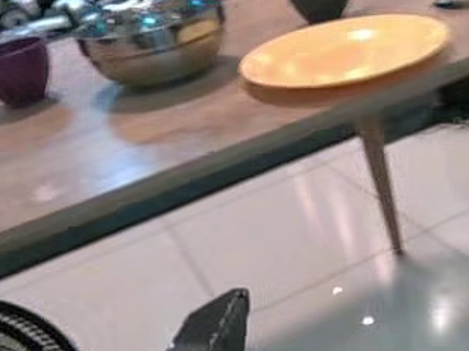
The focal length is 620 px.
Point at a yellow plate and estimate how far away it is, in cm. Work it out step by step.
Location: (278, 63)
Edge pixels: (240, 69), (448, 34)
Span in pixels = sqrt((448 - 240)**2 + (69 - 34)**2) = 211 px
True span ~ 20.8 cm
Depth = focal length * true span / span in pixels = 620 * 20.8 / 211 = 61.1 cm
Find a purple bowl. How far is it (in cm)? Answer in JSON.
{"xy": [9, 70], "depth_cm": 69.2}
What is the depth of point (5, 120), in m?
0.685
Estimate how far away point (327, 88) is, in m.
0.571
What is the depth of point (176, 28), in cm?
64.1
